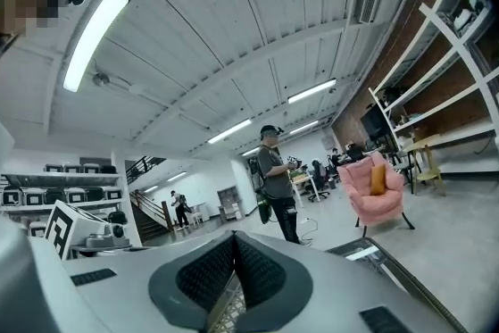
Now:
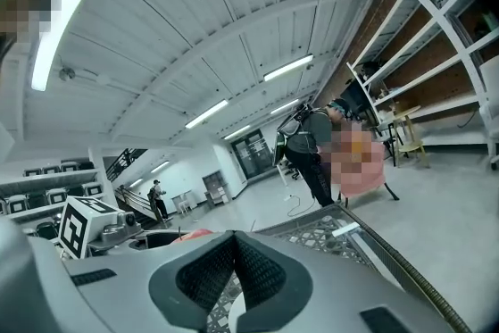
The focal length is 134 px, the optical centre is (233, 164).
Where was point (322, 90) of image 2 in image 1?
[342, 112]
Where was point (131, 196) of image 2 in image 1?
[144, 201]
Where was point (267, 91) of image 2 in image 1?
[288, 112]
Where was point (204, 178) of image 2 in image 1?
[219, 193]
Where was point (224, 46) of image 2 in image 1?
[253, 68]
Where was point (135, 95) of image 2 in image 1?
[163, 107]
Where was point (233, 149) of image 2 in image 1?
[249, 165]
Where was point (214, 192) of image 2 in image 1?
[228, 207]
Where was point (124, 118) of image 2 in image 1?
[150, 127]
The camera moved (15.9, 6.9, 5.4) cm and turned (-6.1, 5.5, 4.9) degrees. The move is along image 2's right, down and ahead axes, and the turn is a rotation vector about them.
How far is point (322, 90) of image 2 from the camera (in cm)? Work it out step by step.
In image 1: (342, 112)
Lens distortion: too large to triangulate
Depth by eye ≈ 456.4 cm
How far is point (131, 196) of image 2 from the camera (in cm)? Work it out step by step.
In image 1: (144, 201)
Lens distortion: too large to triangulate
Depth by eye ≈ 520.7 cm
